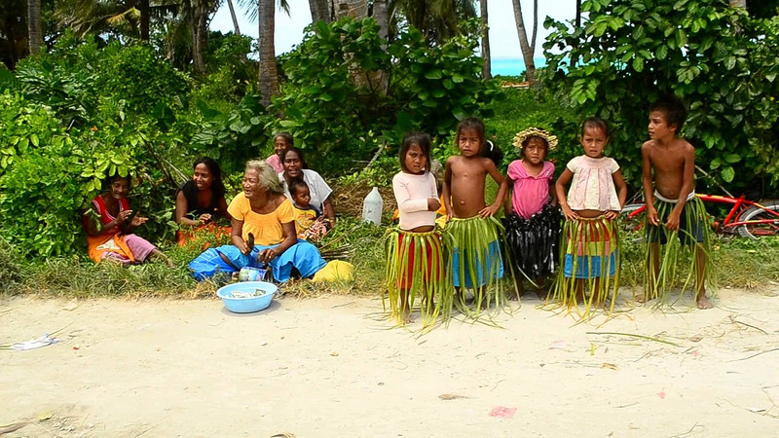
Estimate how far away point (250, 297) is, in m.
4.500
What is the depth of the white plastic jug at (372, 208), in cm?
608.2
